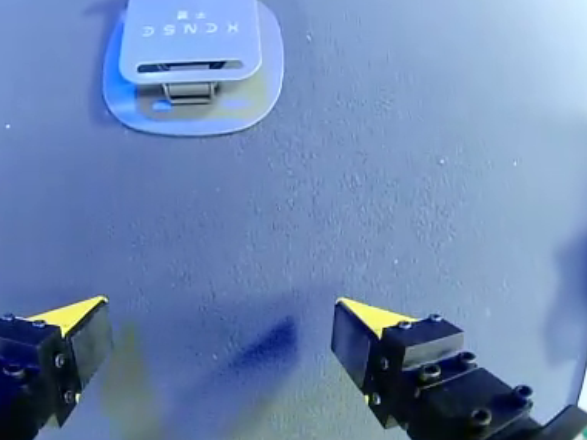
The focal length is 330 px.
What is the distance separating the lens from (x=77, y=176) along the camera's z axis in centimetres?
11.2

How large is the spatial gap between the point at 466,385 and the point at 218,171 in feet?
0.372

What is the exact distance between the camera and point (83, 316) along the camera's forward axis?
0.082 m

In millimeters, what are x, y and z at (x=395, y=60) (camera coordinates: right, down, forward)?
(57, -80, 149)

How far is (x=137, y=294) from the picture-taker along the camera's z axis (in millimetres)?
115

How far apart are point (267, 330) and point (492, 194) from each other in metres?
0.135

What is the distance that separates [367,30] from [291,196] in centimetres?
10.0

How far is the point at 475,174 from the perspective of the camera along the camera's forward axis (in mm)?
153

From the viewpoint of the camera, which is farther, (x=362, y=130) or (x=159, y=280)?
(x=362, y=130)

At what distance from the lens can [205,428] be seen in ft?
0.378

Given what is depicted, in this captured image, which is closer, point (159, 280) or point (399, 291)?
point (159, 280)

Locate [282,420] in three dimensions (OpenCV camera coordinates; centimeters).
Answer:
(0.0, 8.7, 12.3)

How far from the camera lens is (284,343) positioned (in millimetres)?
125

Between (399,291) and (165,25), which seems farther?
(399,291)

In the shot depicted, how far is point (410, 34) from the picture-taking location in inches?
6.08

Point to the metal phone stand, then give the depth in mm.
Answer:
(188, 40), 110 mm

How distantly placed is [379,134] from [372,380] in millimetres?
103

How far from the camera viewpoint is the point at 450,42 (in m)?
0.161
